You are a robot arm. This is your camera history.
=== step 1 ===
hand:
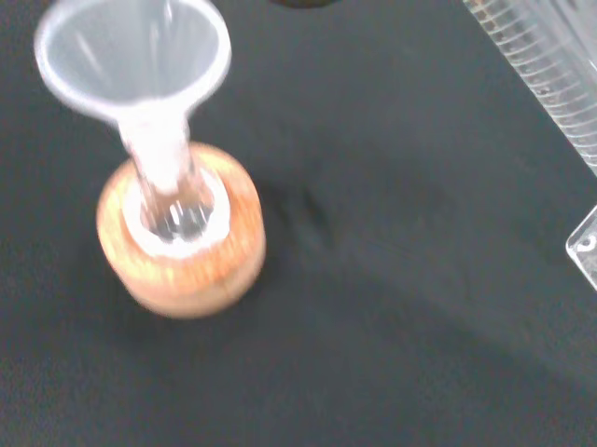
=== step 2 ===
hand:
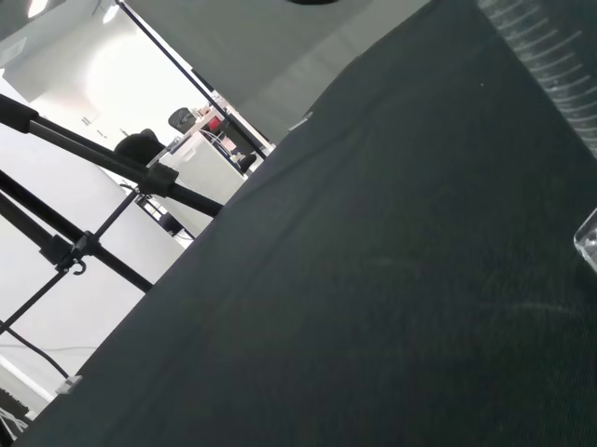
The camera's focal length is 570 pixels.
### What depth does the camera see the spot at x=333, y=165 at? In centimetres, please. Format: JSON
{"value_cm": 44.7}

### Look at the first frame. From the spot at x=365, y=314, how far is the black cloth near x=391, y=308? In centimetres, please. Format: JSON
{"value_cm": 1.4}

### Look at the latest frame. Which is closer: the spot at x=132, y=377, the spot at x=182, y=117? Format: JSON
{"value": "spot at x=132, y=377"}

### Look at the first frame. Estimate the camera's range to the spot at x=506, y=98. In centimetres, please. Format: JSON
{"value_cm": 36.1}

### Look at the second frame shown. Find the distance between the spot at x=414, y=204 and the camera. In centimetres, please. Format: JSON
{"value_cm": 27.4}

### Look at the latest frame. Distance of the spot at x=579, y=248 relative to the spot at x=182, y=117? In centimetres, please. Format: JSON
{"value_cm": 620.6}

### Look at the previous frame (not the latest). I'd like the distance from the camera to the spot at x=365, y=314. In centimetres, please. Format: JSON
{"value_cm": 28.9}

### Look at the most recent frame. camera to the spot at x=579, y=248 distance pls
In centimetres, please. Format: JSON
{"value_cm": 16.3}

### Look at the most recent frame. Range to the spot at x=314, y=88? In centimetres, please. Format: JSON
{"value_cm": 183.0}

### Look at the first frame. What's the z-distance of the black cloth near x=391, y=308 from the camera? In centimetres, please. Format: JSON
{"value_cm": 29.1}

